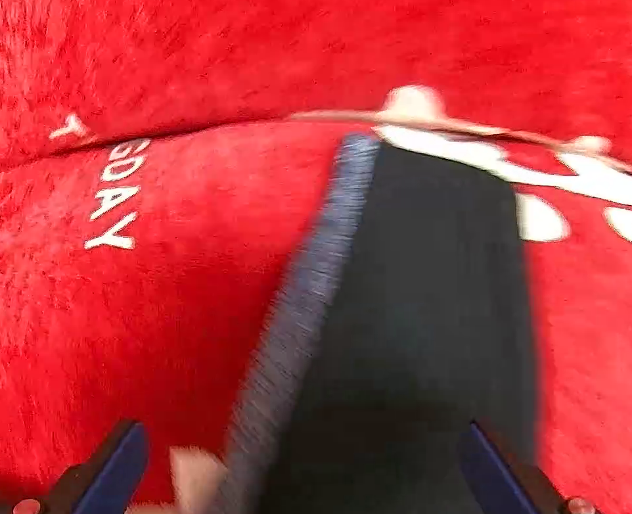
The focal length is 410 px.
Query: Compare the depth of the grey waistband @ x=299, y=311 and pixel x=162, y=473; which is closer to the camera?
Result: pixel x=162, y=473
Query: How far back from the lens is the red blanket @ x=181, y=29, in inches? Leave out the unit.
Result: 8.7
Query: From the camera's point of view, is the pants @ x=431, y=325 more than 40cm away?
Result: Nope
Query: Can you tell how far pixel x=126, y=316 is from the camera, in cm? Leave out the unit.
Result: 17.2
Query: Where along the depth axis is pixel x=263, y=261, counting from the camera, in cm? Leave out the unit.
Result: 19.5
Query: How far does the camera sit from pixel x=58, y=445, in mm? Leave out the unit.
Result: 132
